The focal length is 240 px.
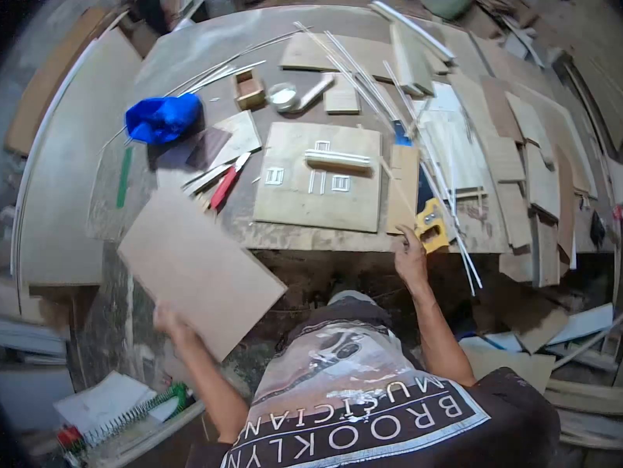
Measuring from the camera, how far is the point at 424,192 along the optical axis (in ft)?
2.00

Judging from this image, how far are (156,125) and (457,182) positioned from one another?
902 mm

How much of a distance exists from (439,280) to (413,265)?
112.4 cm

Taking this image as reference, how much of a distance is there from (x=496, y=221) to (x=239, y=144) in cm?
84.8

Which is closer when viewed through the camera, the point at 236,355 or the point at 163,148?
the point at 163,148

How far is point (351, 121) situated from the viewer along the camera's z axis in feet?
2.19

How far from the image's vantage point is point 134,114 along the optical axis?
53.3 centimetres

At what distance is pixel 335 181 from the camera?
63.9 centimetres

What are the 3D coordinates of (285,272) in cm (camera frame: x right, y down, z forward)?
(-14.7, 21.2, 131.3)

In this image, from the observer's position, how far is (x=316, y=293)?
1.37 m

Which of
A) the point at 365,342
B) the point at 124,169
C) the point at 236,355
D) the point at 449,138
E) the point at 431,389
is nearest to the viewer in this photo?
the point at 431,389

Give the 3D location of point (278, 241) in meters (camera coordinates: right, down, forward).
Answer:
(-0.086, 0.020, 0.630)

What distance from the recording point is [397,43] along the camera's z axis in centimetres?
68.4

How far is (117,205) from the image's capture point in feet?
2.21

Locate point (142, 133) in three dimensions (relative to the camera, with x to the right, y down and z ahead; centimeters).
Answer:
(-52.2, -30.7, 55.1)

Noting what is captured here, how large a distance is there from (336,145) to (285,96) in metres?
0.23

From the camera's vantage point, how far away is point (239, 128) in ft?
2.23

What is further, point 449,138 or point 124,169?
point 124,169

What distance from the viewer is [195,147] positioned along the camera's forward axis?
2.214ft

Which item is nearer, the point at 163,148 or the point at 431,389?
the point at 431,389

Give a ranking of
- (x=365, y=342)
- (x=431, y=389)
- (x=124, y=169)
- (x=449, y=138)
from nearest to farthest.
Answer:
(x=431, y=389), (x=365, y=342), (x=449, y=138), (x=124, y=169)

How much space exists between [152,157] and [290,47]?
64.4cm

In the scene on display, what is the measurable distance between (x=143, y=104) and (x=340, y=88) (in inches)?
25.24
